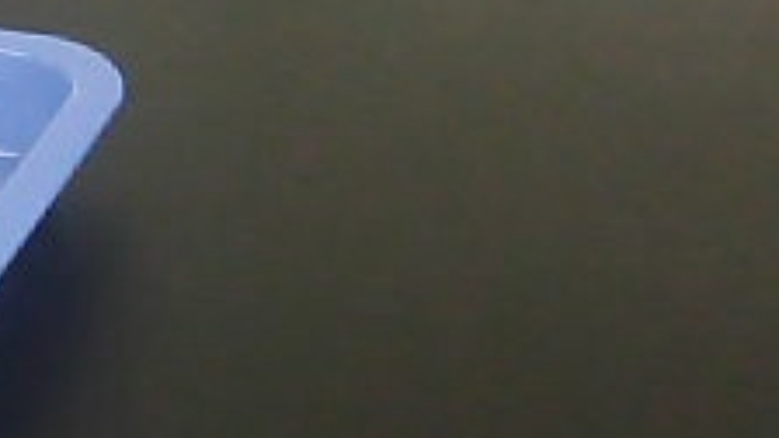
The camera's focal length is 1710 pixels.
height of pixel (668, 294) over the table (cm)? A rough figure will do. 0 cm.
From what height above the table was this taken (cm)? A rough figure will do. 24 cm.
